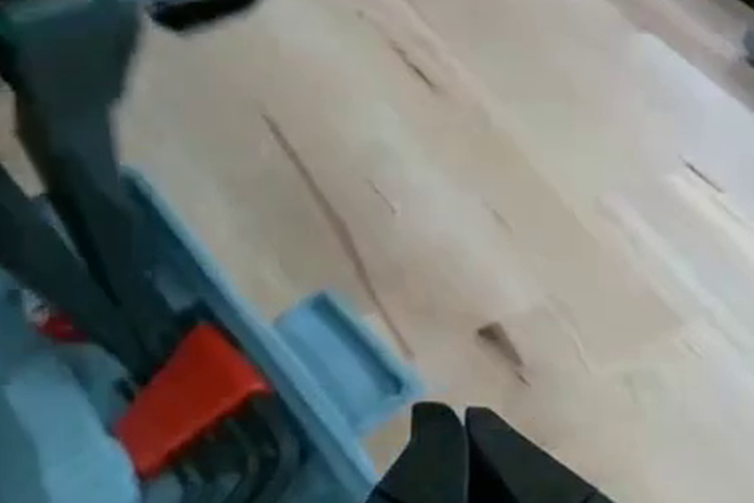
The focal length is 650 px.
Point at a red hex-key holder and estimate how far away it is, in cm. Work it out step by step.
Pixel: (178, 402)
Endpoints: (119, 441), (241, 353)
Apparent size = sqrt((241 - 119)^2 + (441 - 353)^2) = 150 px
Real size ≈ 3.6 cm
Depth = focal length * real size / apparent size = 650 * 3.6 / 150 = 15.6 cm
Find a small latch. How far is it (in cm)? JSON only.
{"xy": [348, 350], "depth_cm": 15.8}
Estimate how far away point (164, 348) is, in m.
0.165
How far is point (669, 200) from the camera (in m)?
0.225
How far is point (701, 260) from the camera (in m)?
0.210
